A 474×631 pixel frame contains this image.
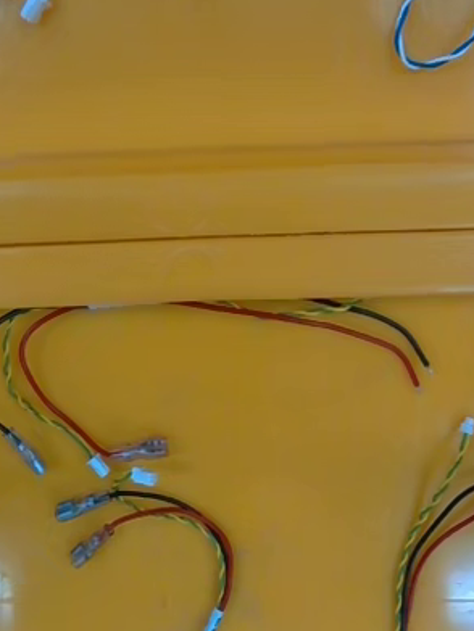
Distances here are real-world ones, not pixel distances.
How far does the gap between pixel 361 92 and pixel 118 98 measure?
0.07 m

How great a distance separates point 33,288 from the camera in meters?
0.15

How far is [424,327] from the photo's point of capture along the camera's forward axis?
0.739 ft

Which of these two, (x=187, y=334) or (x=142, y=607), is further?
(x=142, y=607)

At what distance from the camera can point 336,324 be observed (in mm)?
222

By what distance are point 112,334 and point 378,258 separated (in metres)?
0.10

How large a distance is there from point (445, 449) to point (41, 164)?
173mm

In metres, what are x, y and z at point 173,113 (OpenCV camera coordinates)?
(-0.020, -0.063, 0.205)

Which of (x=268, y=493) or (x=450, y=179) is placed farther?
(x=268, y=493)

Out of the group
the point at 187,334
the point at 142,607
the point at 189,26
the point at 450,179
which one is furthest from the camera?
the point at 142,607

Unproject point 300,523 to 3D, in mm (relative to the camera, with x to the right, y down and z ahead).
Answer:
(24, 80, 241)

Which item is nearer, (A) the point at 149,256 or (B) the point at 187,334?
(A) the point at 149,256

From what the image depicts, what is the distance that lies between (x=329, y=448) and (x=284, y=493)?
0.081ft

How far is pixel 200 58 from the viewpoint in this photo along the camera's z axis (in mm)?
202

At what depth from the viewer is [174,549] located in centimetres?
24.2

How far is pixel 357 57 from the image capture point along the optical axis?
204 mm

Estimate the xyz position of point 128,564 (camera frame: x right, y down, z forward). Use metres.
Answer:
(-0.043, 0.099, 0.243)

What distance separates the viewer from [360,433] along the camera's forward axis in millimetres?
233

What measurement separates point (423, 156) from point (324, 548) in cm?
14.6

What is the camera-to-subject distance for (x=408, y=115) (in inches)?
8.20

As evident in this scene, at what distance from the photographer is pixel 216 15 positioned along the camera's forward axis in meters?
0.20

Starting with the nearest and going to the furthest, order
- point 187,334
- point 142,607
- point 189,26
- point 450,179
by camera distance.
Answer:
point 450,179
point 189,26
point 187,334
point 142,607

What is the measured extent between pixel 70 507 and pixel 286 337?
0.342 feet
